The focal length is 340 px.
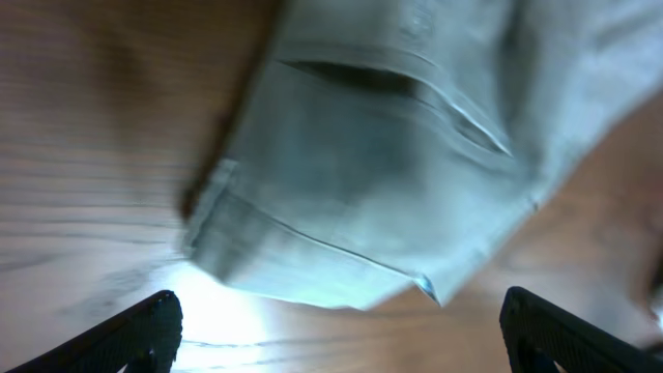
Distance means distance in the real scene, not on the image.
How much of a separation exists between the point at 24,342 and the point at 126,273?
0.175 feet

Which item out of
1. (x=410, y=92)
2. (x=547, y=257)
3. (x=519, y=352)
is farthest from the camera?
(x=547, y=257)

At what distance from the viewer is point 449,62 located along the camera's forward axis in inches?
9.01

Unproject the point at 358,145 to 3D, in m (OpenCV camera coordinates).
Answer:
(0.015, -0.025, 0.202)

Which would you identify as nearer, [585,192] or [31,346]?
[31,346]

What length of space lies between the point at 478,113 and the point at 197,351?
0.805 feet

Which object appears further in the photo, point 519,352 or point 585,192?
point 585,192

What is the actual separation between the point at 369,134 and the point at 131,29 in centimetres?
13.3

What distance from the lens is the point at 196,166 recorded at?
0.180 meters

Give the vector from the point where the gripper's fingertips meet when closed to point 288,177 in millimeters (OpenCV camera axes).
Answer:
(-25, -39, 95)

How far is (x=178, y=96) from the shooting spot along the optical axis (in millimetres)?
171

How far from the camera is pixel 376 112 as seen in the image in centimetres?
20.5

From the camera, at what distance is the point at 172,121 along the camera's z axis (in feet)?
0.564

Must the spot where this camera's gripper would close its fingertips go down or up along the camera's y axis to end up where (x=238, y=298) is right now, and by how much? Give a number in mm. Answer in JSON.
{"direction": "down", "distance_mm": 34}

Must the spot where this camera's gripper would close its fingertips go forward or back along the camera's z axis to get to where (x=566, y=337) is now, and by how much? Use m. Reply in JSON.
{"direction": "back", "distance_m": 0.031}

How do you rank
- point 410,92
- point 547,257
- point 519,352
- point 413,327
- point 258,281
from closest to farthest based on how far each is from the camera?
point 519,352
point 258,281
point 410,92
point 413,327
point 547,257

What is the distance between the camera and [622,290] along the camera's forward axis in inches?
15.55

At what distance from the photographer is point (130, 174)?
168 millimetres

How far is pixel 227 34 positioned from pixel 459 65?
6.13 inches

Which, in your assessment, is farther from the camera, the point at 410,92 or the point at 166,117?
the point at 410,92

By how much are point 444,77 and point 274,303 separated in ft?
0.613

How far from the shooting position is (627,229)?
0.377 m

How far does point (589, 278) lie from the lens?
1.186 ft

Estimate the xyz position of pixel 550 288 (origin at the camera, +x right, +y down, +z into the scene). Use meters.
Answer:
(0.218, 0.101, 0.335)

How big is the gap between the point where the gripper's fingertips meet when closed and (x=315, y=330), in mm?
149

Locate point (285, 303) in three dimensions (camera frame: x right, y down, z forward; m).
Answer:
(-0.031, 0.075, 0.217)

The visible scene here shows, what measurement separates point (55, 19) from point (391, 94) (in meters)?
0.170
